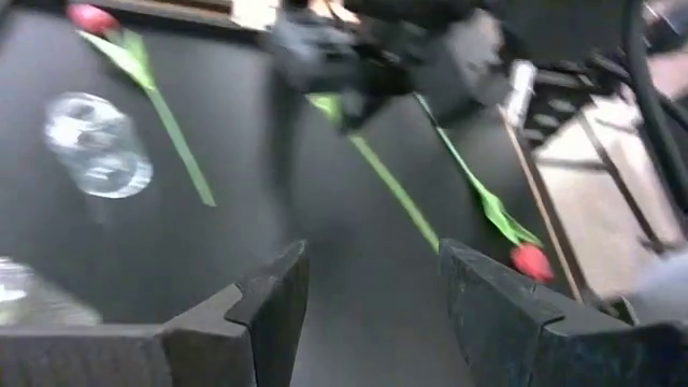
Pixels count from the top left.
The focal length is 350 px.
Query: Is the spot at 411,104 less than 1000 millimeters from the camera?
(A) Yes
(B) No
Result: A
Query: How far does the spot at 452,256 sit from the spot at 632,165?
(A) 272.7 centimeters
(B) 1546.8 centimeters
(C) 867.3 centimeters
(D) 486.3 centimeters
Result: A
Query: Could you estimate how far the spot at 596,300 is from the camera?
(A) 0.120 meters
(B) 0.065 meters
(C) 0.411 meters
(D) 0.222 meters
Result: C
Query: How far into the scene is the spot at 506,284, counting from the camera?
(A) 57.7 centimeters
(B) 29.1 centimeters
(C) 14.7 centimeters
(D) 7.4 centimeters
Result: D
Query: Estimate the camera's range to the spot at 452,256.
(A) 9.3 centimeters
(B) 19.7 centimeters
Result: A
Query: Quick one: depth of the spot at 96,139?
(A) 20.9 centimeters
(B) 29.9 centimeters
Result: B
